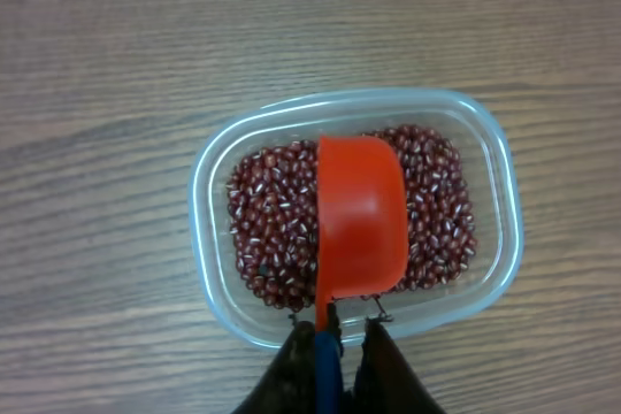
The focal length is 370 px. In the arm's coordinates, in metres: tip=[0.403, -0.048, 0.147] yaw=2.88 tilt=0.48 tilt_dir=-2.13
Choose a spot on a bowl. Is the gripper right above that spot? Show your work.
Bowl: at (347, 113)
Spot straight below the gripper: (319, 275)
Offset right in the image ≈ 0.012 m
Offset up in the image ≈ 0.083 m
Image right, in the arm's axes = (cos(yaw), sin(yaw)) = (cos(2.88), sin(2.88)) = (-0.966, 0.259)
Image up, in the arm's axes = (-sin(yaw), cos(yaw)) = (-0.259, -0.966)
Move = offset right × image right + offset up × image up = 0.012 × (-0.966, 0.259) + 0.083 × (-0.259, -0.966) = (-0.033, -0.077) m
Target = tip + move = (0.403, -0.048) + (-0.033, -0.077) = (0.370, -0.125) m
Length of the move = √((-0.033)² + (-0.077)²) = 0.084 m
Lined up (within 0.02 m)? 0.084 ≥ 0.02, so no
